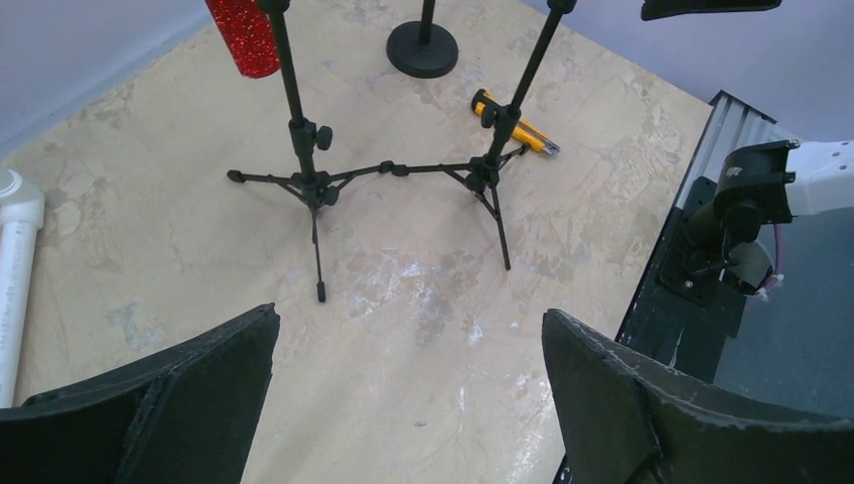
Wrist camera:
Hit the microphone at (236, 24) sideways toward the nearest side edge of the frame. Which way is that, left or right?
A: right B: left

B

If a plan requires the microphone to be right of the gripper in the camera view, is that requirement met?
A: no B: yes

A

